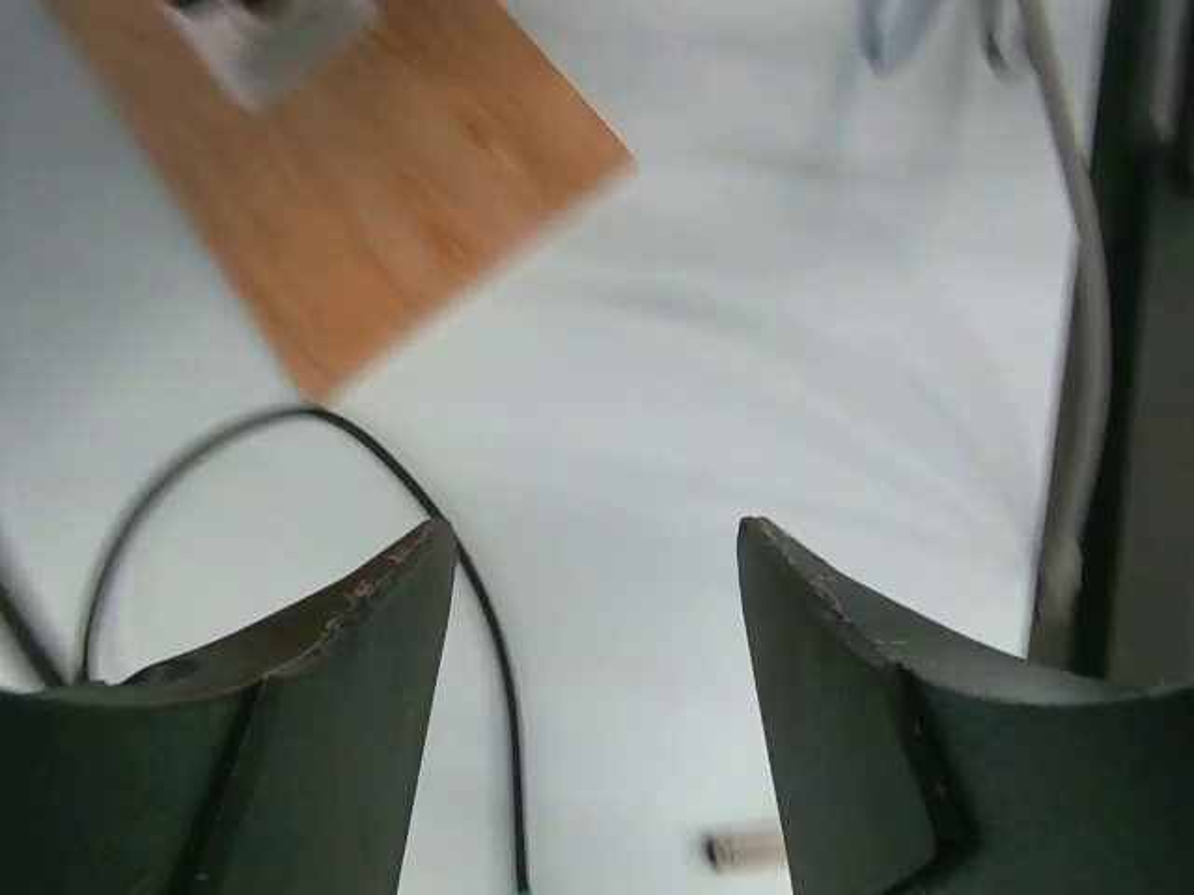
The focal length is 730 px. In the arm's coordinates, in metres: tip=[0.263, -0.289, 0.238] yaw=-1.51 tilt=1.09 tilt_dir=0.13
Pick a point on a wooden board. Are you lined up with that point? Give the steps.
Wooden board: at (349, 204)
Going straight down, the gripper lands at: (661, 578)
Gap right in the picture ≈ -0.167 m
Gap up in the picture ≈ 0.206 m
Picture right, in the arm's axes = (cos(yaw), sin(yaw)) = (cos(-1.51), sin(-1.51)) = (0.061, -0.998)
Picture up, in the arm's axes = (-sin(yaw), cos(yaw)) = (0.998, 0.061)
Move = gap right × picture right + gap up × picture up = -0.167 × (0.061, -0.998) + 0.206 × (0.998, 0.061) = (0.195, 0.179) m
Goal = tip + move = (0.263, -0.289) + (0.195, 0.179) = (0.458, -0.110) m
Distance to move = √(0.195² + 0.179²) = 0.265 m
Lined up (within 0.02 m)? 0.265 ≥ 0.02, so no
